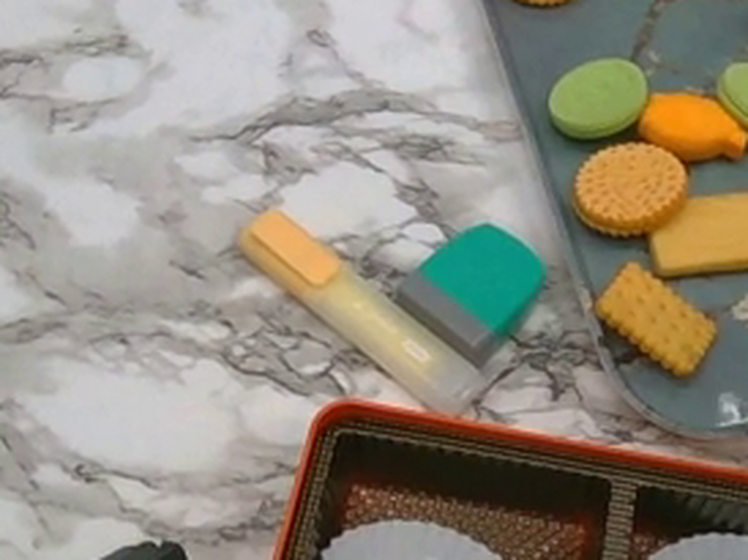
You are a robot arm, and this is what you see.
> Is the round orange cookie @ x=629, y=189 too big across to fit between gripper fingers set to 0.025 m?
Yes
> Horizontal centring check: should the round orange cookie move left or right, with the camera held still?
Left
